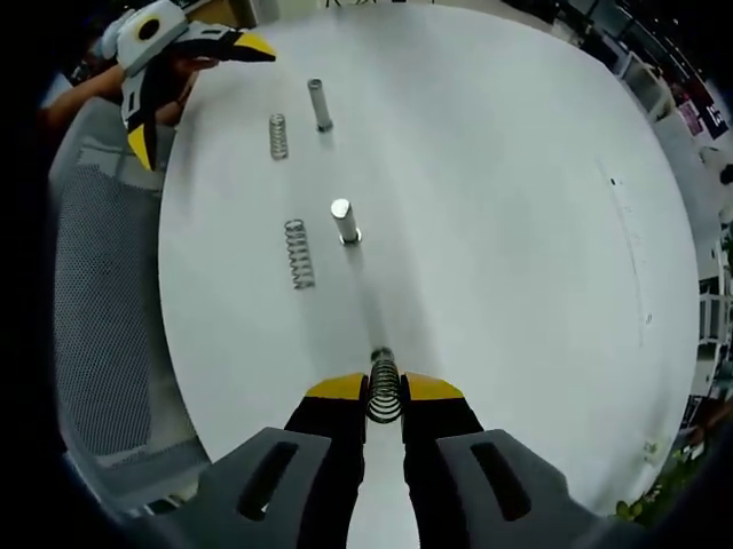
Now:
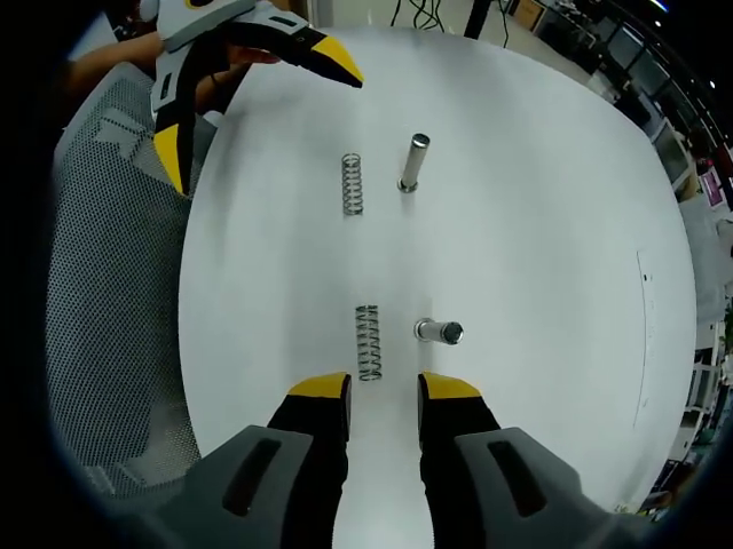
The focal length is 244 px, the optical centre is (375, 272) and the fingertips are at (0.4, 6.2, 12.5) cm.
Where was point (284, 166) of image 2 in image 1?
[233, 140]
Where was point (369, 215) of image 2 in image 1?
[293, 156]
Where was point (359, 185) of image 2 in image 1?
[284, 137]
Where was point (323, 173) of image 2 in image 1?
[260, 136]
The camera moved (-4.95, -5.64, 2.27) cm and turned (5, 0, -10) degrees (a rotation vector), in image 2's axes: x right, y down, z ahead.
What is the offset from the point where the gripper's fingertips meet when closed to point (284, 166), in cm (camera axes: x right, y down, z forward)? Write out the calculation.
In image 1: (233, 140)
Lens distortion: too large to triangulate
Estimated depth: about 19.0 cm
Right of the camera: about -8.0 cm
Down from the camera: about -9.4 cm
Offset = (right, down, depth) - fingertips = (-8.0, -9.4, 19.0) - (0.4, 6.2, 12.5) = (-8.4, -15.6, 6.5) cm
Between the fingers? no
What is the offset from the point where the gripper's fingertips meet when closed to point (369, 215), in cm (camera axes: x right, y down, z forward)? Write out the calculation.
In image 1: (293, 156)
Lens distortion: too large to triangulate
Estimated depth: about 18.2 cm
Right of the camera = (x - centre x) * depth / focal length = (369 - 375) * 18.2 / 244 = -0.4 cm
Down from the camera = (y - centre y) * depth / focal length = (215 - 272) * 18.2 / 244 = -4.3 cm
Offset = (right, down, depth) - fingertips = (-0.4, -4.3, 18.2) - (0.4, 6.2, 12.5) = (-0.8, -10.5, 5.7) cm
Between the fingers? no
